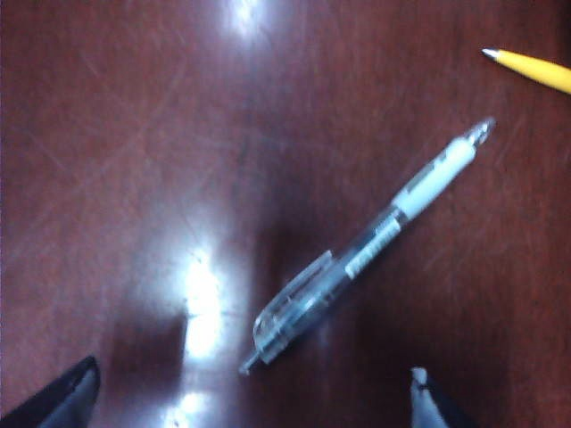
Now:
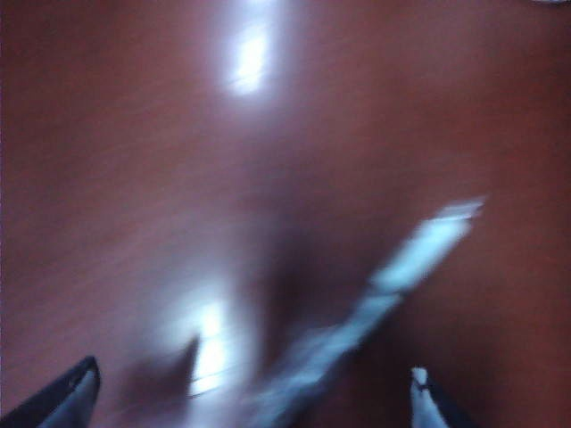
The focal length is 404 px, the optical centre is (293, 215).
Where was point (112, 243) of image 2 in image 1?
[111, 153]
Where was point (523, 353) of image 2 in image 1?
[552, 289]
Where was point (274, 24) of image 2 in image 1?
out of view
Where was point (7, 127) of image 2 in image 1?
out of view
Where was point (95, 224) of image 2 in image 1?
[92, 130]
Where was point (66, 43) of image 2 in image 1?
out of view
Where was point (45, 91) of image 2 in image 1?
out of view
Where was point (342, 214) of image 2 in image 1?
[365, 132]
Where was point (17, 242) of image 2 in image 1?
[6, 147]
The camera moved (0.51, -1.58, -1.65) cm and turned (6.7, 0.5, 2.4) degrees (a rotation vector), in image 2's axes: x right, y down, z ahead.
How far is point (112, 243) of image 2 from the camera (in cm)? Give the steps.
Same point in image 1: (111, 153)
Lens distortion: small
Corrected for the turn = (111, 153) rotated by (-6.7, -0.5, -2.4) degrees = (107, 208)
Parallax in y = 208 − 243 = -35 px
Pixels from centre = 208 − 215 = -7 px
Depth = (focal length × move down − pixels from centre × move ahead) ÷ parallax = (404 × (-1.58) − (-7) × (-1.65)) ÷ (-35) = (-638.32 − 11.55) ÷ (-35) = -649.87 ÷ (-35) = 18.6 cm
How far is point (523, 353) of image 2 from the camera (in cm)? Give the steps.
Same point in image 1: (552, 289)
Lens distortion: small
Corrected for the turn = (552, 289) rotated by (-6.7, -0.5, -2.4) degrees = (558, 327)
Parallax in x = 558 − 523 = 35 px
Pixels from centre = 558 − 293 = 265 px
Depth = (focal length × move right − pixels from centre × move ahead) ÷ parallax = (404 × 0.51 − 265 × (-1.65)) ÷ 35 = (206.04 − (-437.25)) ÷ 35 = 643.29 ÷ 35 = 18.4 cm
